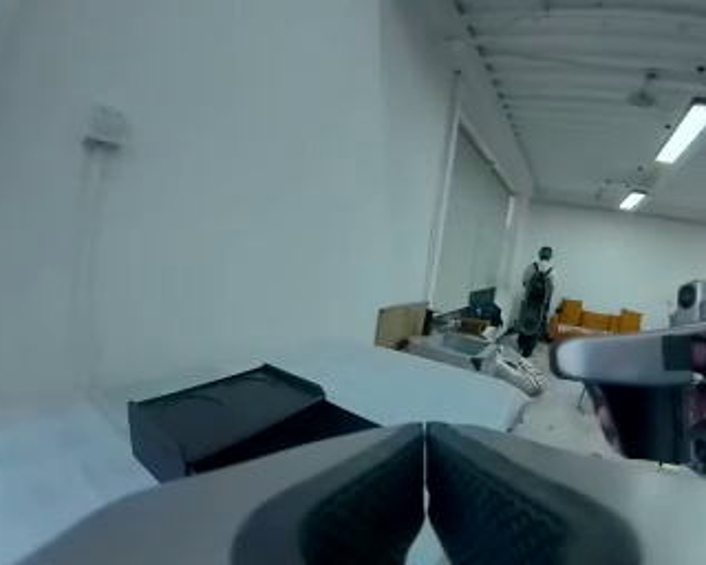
Prompt: Say whether pixel 265,210 sits closer to the lens than pixel 354,126 does. True or false?
Response: true

Prompt: distance from camera to pixel 680,177?
Response: ~2.75 meters

Prompt: Estimate the camera's range to pixel 387,378.
Response: ~0.78 meters

Prompt: how far pixel 506,259 from pixel 680,177
Response: ~2.74 meters

Prompt: I need to know which is nearer the camera, pixel 671,184 or pixel 254,314.
Response: pixel 254,314

Prompt: how far is pixel 254,314 from pixel 354,126 in real life
Response: ~0.88 meters

